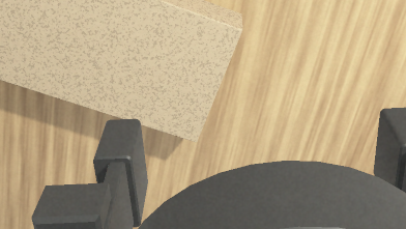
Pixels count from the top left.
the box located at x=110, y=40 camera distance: 13.8 in.
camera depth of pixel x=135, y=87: 14.4 in.
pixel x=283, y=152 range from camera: 16.7 in.
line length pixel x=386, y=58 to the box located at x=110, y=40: 7.6 in.
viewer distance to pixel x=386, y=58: 15.1 in.
